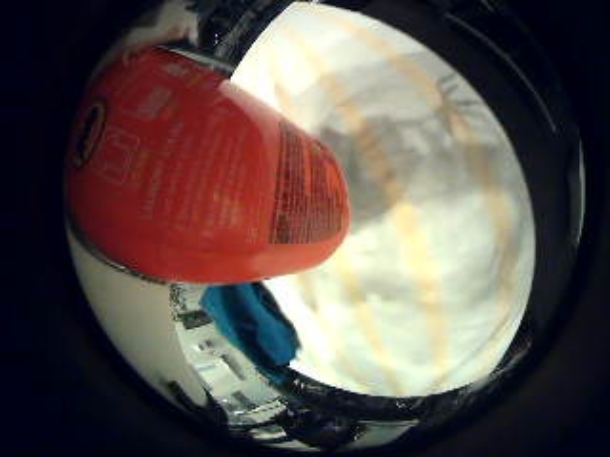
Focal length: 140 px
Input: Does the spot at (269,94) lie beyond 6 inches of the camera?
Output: Yes.
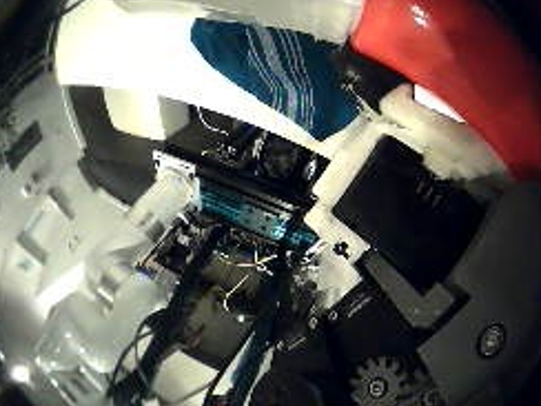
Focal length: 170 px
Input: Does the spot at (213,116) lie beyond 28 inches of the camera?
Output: Yes.
